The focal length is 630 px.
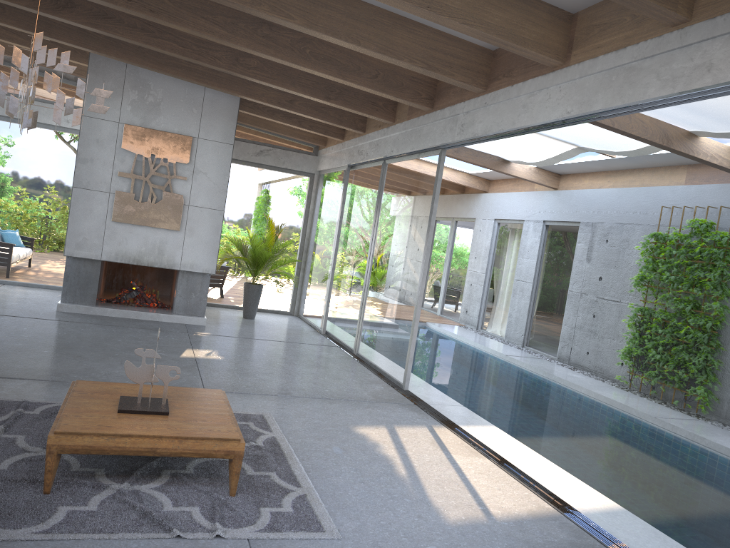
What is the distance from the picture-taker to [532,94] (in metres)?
5.16

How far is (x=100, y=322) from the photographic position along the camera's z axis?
8378 mm

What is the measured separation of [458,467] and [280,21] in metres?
3.87

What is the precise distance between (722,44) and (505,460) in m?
3.34

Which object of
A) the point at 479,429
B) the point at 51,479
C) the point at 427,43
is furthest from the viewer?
the point at 479,429

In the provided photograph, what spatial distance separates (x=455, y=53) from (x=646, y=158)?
16.0ft

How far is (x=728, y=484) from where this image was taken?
224 inches

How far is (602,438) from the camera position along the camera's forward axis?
6618 millimetres

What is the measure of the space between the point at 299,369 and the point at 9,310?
13.2 feet

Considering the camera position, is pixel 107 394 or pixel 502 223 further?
pixel 502 223

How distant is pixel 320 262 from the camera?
10.9 m

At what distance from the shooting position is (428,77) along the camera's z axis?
6.91 metres

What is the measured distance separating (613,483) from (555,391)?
3.61 metres

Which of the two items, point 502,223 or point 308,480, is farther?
point 502,223

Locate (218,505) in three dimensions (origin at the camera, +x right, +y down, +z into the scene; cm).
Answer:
(-82, 130, 354)

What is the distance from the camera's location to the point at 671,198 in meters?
9.19

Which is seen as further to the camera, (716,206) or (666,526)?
(716,206)

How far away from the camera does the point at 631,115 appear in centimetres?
726

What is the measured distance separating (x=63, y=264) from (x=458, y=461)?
822cm

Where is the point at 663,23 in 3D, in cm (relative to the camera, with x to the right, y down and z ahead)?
(177, -148, 374)

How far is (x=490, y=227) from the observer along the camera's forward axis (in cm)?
1397

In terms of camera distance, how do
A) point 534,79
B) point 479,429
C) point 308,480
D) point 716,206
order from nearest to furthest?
point 308,480 < point 534,79 < point 479,429 < point 716,206

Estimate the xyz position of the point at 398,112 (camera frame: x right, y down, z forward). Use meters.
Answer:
(0.43, -2.03, 7.97)
